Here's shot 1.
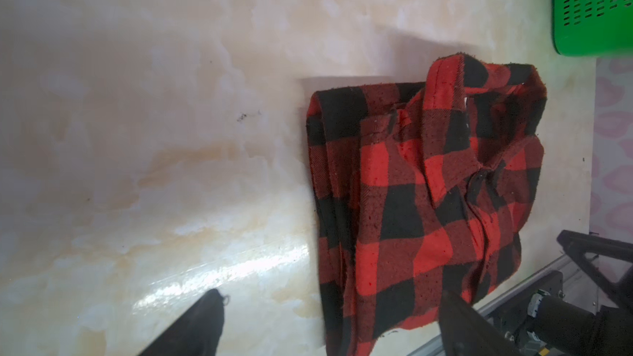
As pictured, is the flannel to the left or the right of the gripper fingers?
right
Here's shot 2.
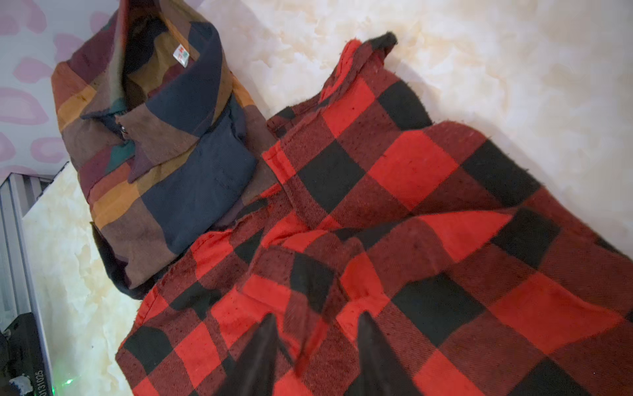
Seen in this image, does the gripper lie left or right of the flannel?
right
